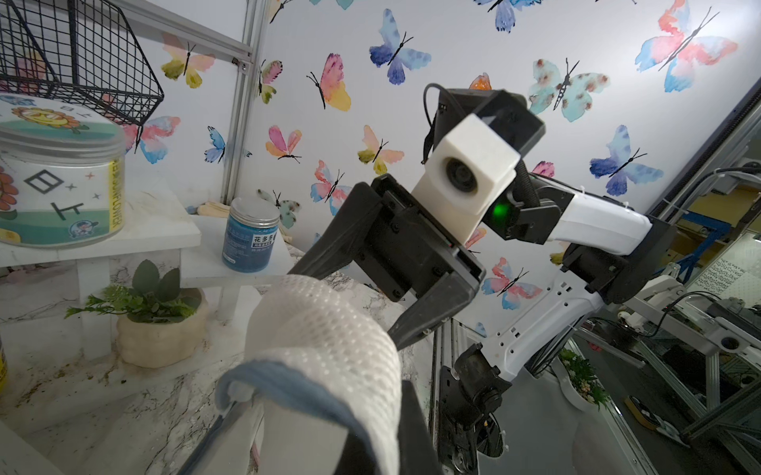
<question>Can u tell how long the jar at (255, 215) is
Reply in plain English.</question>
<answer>It measures roughly 10.0 cm.</answer>
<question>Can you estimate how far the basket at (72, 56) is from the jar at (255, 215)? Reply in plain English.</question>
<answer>Looks like 34.1 cm.</answer>
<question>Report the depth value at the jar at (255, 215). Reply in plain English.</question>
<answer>35.4 cm or so.</answer>
